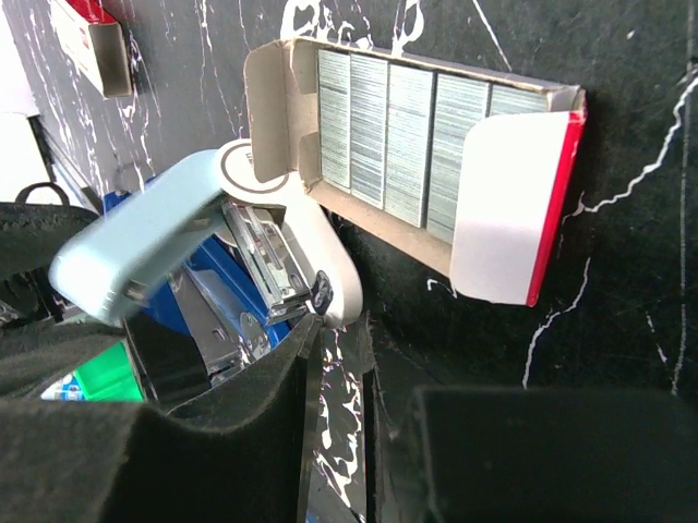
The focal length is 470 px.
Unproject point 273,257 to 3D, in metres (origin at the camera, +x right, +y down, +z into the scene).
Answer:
(-0.024, -0.001, 0.149)

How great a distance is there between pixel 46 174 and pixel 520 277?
75.4cm

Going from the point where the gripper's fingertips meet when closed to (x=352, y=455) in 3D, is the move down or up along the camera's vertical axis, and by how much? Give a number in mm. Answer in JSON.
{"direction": "down", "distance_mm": 65}

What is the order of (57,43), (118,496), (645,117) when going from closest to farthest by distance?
(118,496) < (645,117) < (57,43)

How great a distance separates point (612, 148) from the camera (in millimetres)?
76

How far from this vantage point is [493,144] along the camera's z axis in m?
0.070

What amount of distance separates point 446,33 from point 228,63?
3.92 inches

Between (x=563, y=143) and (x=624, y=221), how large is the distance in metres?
0.021

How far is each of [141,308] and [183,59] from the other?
0.106 m

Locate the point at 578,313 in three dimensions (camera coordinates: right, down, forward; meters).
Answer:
(0.045, 0.010, 0.091)

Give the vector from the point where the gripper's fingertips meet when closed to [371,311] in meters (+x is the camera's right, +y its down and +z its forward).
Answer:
(0.010, -0.003, 0.001)

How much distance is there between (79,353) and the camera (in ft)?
0.427

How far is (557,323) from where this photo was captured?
0.096 meters

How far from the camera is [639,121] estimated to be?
7.1cm

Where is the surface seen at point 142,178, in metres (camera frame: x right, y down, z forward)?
(-0.135, -0.055, 0.314)

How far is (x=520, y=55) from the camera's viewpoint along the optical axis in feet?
0.271

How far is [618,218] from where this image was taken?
79 millimetres

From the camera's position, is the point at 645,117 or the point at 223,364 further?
the point at 223,364

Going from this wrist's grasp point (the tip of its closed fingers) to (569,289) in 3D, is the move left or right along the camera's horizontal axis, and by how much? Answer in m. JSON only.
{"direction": "right", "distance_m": 0.046}

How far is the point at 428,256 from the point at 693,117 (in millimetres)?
54

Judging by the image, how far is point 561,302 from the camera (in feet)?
0.307

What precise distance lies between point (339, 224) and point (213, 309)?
101 mm

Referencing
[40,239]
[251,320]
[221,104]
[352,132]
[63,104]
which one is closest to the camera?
[352,132]

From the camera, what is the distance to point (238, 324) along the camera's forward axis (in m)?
0.219

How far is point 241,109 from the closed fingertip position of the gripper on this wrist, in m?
0.085

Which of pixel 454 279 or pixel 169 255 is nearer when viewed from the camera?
pixel 454 279
